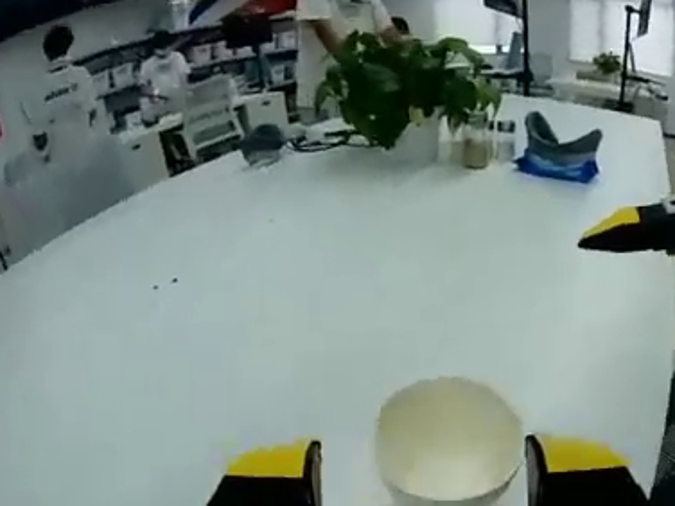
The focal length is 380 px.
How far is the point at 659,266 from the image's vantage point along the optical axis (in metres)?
0.375

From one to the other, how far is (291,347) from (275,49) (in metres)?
5.712

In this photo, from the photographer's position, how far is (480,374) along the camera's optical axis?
0.307m

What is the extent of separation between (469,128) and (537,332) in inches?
21.71

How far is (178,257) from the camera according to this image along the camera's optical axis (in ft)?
1.983

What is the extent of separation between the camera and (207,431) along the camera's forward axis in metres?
0.299

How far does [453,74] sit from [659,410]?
2.292 ft

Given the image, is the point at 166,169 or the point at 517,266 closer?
the point at 517,266

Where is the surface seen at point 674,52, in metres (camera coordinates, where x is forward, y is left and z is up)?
(2.847, -4.040, 2.674)

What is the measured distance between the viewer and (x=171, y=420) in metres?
0.313

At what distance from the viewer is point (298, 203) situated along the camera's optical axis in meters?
0.717

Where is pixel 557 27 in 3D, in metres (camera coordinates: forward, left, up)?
(3.891, -2.821, 3.184)

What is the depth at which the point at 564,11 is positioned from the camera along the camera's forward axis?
147.15 inches

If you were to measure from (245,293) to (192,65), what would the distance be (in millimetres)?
5329

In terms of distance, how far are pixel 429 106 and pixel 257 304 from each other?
551mm

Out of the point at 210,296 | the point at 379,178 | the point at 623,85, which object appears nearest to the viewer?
the point at 210,296

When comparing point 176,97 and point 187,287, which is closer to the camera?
point 187,287

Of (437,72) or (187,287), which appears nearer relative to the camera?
(187,287)

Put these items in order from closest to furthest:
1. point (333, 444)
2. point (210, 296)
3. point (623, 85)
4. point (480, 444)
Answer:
point (480, 444) → point (333, 444) → point (210, 296) → point (623, 85)

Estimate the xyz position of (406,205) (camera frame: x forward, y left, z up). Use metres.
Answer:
(0.643, -0.118, 0.082)

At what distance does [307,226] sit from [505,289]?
0.336 m

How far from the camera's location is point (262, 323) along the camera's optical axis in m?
0.420

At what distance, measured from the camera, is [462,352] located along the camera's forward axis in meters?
0.334
